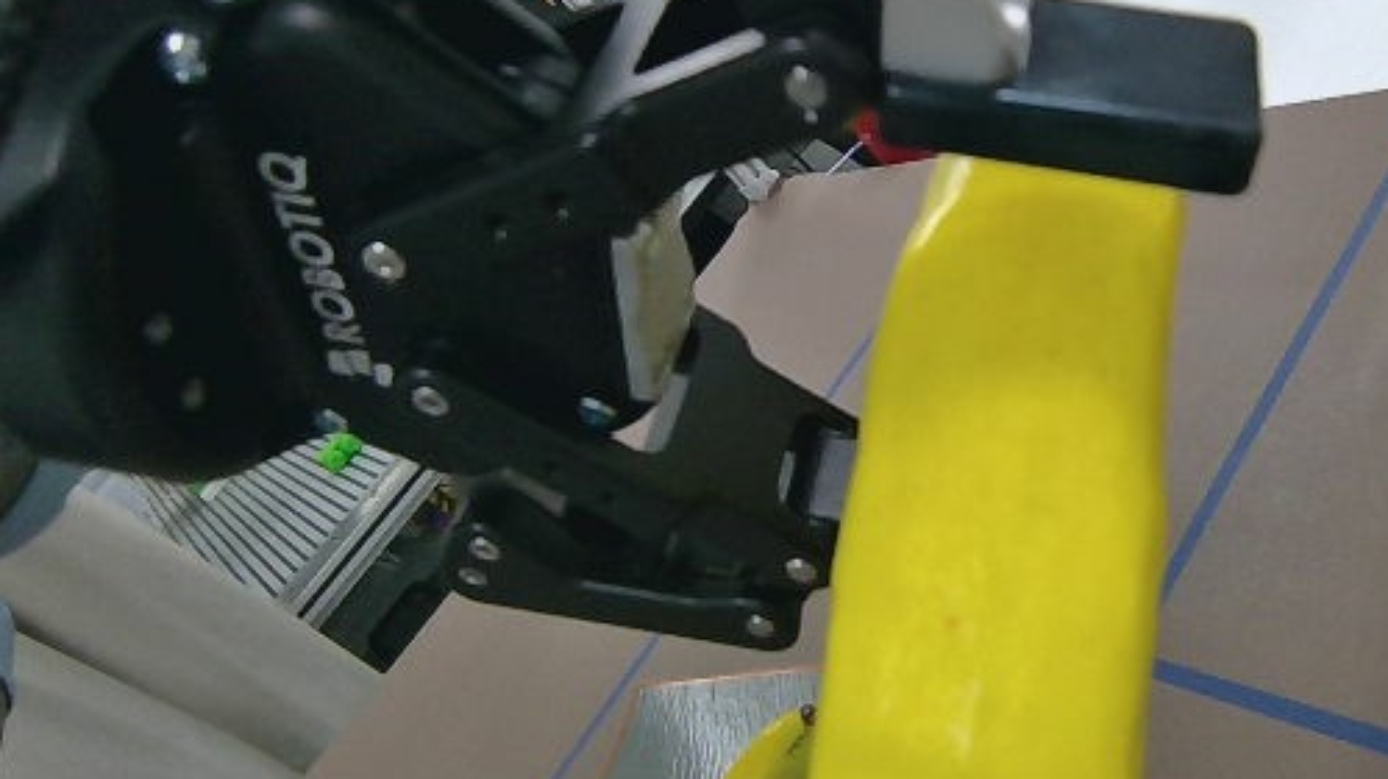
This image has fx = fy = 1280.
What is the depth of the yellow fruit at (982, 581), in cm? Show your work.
Physical size ≈ 3.3 cm
Opposite edges: (838, 568), (1157, 597)
Size in the image = √((1157 - 838)² + (597 - 568)²) = 320 px
Depth = focal length · physical size / size in the image = 1280 · 3.3 / 320 = 13.2 cm
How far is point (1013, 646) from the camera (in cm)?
12.5
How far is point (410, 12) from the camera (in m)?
0.138
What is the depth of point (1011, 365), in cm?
13.7
